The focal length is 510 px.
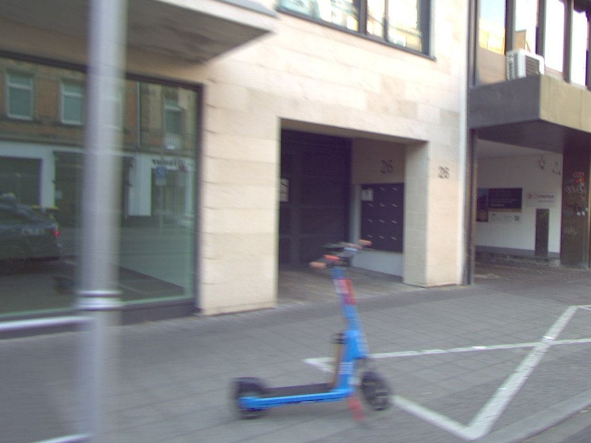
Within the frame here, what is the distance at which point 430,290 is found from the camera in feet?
28.4

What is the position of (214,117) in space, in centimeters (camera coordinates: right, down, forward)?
(-102, -128, 668)

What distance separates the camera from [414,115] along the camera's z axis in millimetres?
8730

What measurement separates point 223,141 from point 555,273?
8.50 metres

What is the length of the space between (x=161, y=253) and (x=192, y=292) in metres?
2.33

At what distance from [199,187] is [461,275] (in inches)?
217

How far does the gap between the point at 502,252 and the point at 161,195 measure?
1007cm

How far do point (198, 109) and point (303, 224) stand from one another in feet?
23.4

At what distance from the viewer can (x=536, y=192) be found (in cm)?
1384

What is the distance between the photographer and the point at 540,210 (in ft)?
45.0

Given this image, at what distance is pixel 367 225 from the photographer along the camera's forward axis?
36.9 feet

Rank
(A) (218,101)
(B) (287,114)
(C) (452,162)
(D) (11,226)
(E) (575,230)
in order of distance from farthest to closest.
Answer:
(E) (575,230), (D) (11,226), (C) (452,162), (B) (287,114), (A) (218,101)

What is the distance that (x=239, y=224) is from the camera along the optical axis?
6962mm

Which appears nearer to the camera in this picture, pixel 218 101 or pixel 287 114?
pixel 218 101

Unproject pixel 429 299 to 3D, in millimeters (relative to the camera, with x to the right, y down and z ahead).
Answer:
(2111, 1173, 7905)

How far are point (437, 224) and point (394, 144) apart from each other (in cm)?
207

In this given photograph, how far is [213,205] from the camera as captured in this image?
671 cm

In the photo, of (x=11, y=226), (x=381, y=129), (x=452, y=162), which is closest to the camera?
(x=381, y=129)

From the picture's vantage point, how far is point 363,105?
8.07m

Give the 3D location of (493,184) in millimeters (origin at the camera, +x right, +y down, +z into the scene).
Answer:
(5986, -1071, 15047)

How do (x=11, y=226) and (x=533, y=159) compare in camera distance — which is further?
(x=533, y=159)

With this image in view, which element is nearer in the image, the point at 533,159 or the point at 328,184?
the point at 328,184

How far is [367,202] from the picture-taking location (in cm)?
1119
